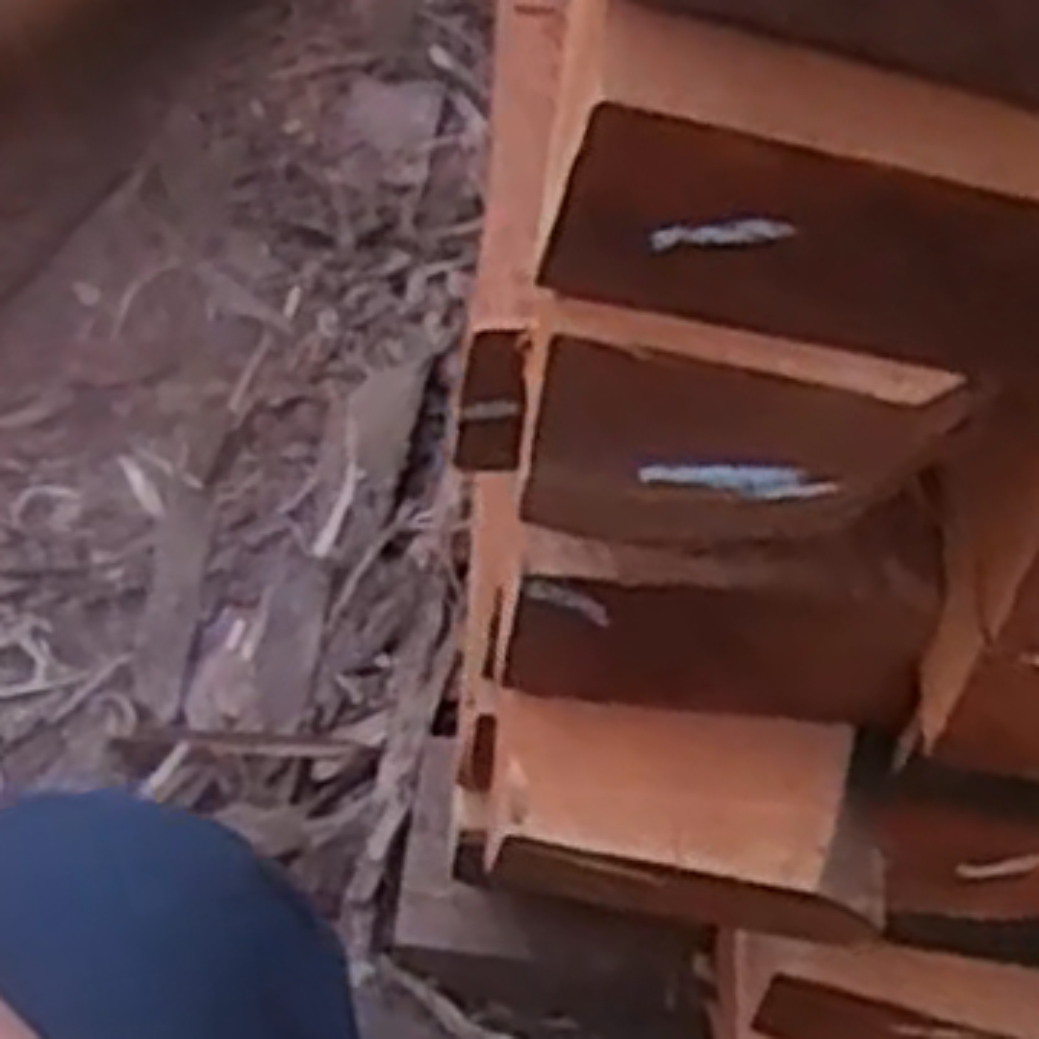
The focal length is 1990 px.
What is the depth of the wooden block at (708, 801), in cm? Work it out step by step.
Opposite edges: (482, 820), (884, 858)
Physical span ≈ 12.8 cm
Span in the image = sqrt((884 - 482)^2 + (858 - 820)^2) = 404 px
Distance = focal length * physical span / span in the image = 1990 * 12.8 / 404 = 63.0 cm
